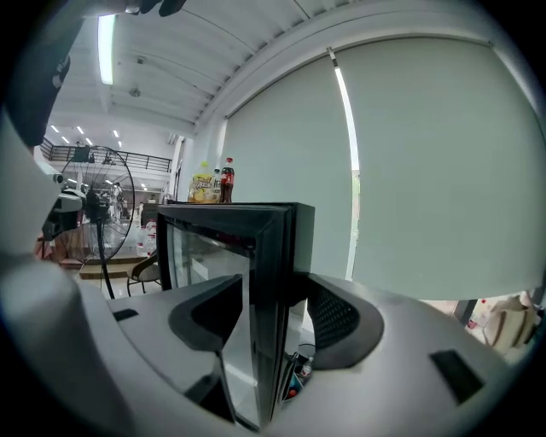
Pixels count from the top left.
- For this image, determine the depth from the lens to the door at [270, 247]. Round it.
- 9 cm.
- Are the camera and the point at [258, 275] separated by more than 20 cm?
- No.
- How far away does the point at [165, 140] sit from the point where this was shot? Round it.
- 500 cm.
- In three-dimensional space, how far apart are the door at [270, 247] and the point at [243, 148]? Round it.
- 161 cm.
